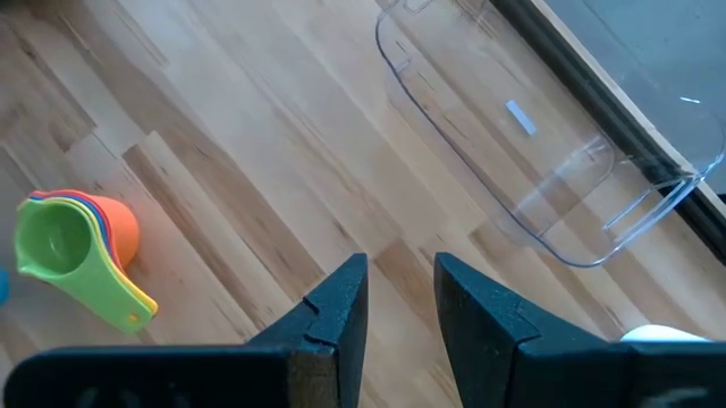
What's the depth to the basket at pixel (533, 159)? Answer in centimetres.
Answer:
around 38.0cm
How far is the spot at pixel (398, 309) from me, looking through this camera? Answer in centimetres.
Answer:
around 37.1cm
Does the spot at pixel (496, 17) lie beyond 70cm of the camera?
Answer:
no
